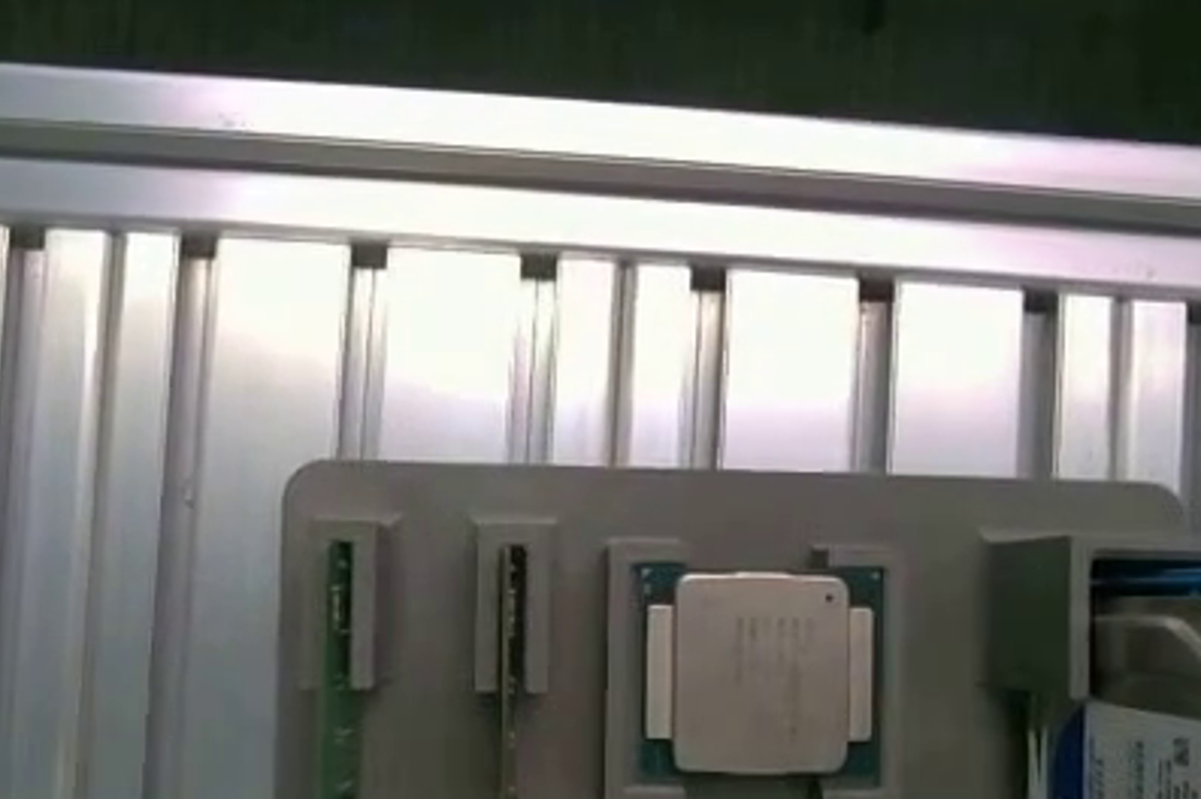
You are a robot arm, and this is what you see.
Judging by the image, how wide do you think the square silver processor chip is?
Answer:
0.038 metres
